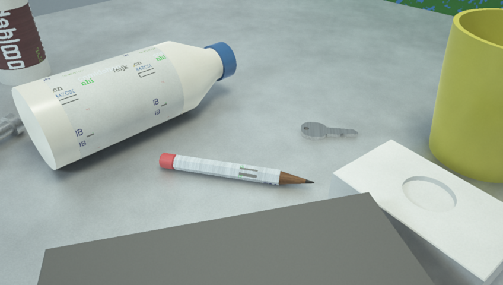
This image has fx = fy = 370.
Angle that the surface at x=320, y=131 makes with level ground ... 0 deg
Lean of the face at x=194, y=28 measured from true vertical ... 90 deg
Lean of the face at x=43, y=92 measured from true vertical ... 71 deg
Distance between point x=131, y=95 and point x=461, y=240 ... 19.8 cm
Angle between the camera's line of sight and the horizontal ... 37 deg
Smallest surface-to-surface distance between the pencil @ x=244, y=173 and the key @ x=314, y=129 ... 4.8 cm
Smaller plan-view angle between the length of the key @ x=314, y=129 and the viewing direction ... 84 deg
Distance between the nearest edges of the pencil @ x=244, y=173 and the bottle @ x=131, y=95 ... 2.7 cm
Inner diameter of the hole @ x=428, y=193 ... 2.5 cm
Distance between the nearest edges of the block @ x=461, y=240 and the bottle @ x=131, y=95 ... 12.6 cm
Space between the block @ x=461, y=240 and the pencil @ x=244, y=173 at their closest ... 2.0 cm
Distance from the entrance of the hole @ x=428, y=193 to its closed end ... 0.3 cm
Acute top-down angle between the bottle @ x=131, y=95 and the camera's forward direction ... 45 deg
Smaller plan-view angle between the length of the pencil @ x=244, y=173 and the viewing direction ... 79 deg
